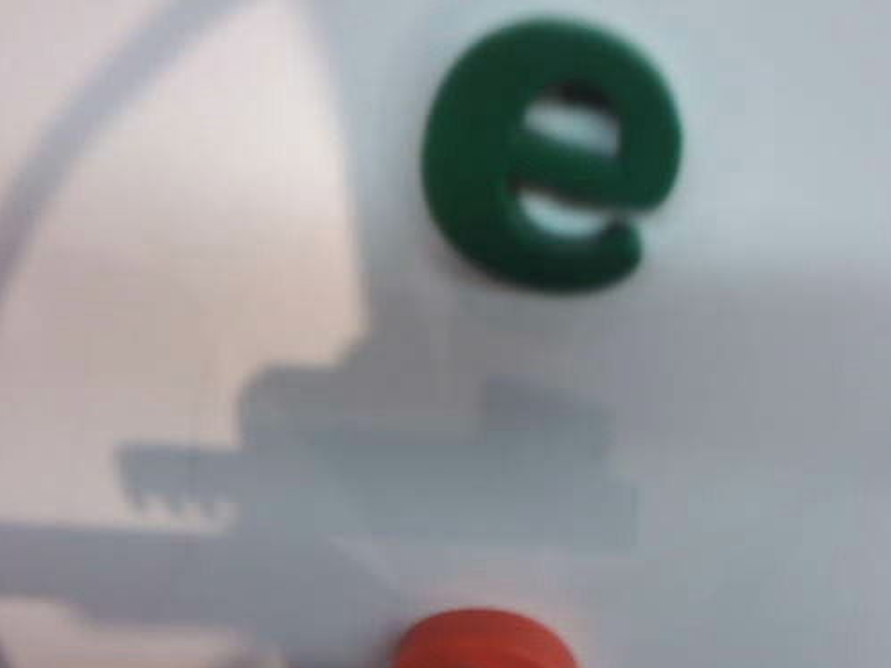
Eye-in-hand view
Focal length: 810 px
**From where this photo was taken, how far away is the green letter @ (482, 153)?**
approximately 7.8 centimetres

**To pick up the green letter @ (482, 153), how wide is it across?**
approximately 2.3 centimetres

